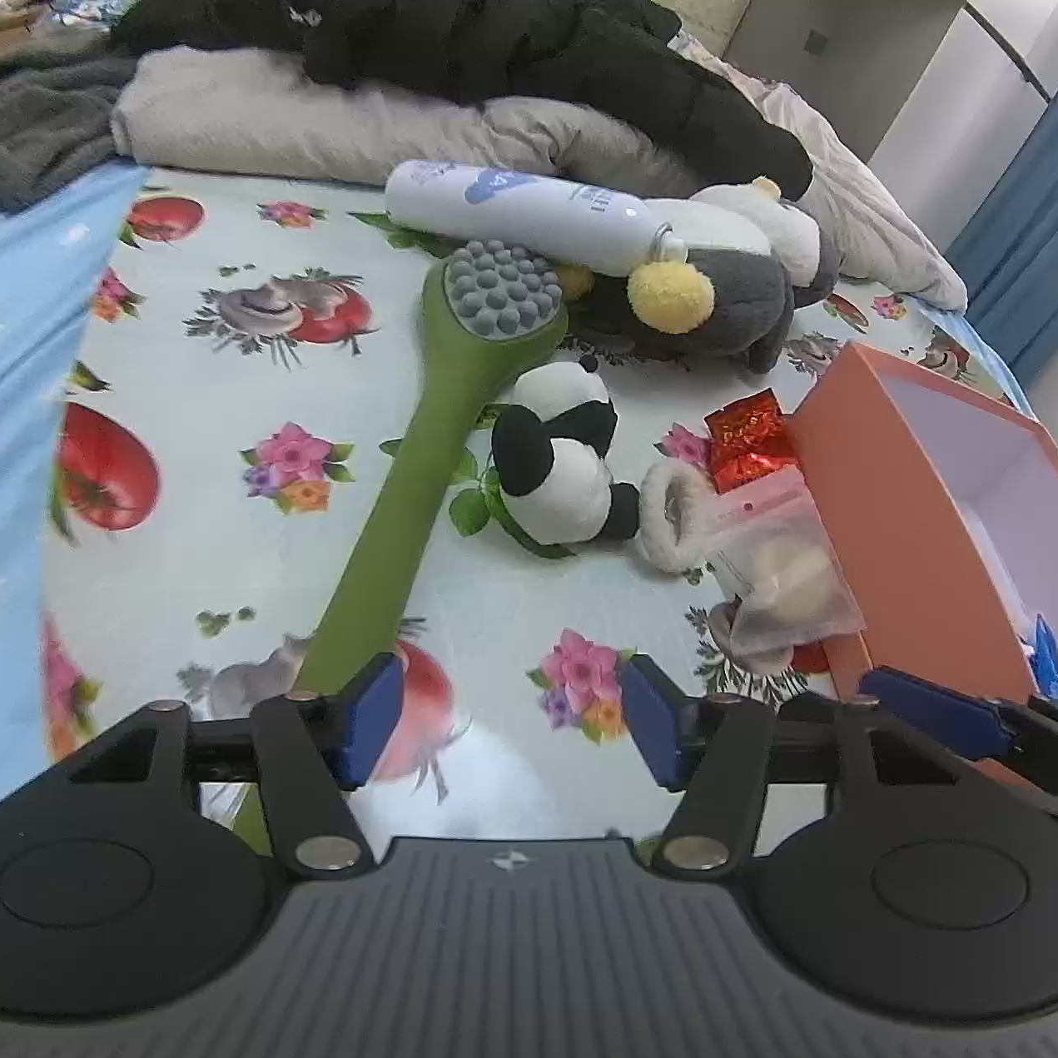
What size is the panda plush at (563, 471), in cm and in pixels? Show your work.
True span ~ 9.6 cm
Opposite edges: (535, 369), (583, 541)
Span in pixels = sqrt((583 - 535)**2 + (541 - 369)**2) = 179 px
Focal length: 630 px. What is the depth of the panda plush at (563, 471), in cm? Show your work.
Distance from the camera = focal length * true span / span in pixels = 630 * 9.6 / 179 = 33.8 cm
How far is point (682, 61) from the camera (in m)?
0.492
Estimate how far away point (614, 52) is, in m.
0.480
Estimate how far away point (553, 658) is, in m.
0.291
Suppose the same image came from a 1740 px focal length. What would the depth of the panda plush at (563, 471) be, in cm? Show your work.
Distance from the camera = focal length * true span / span in pixels = 1740 * 9.6 / 179 = 93.3 cm
